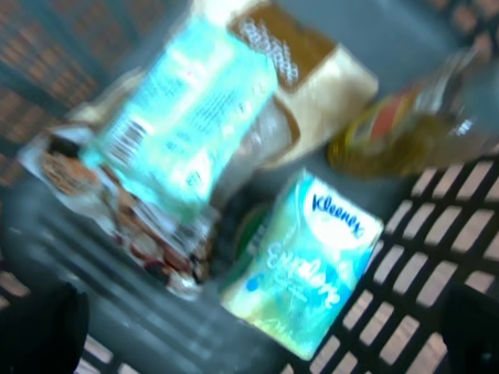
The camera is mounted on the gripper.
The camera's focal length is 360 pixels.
[request] Which direction, left or right, aligns the end effector with the teal packet at pixel 166,143?
[reply] left
[request] Which direction, left or right, aligns the end effector with the small barcode at pixel 126,146?
[reply] left
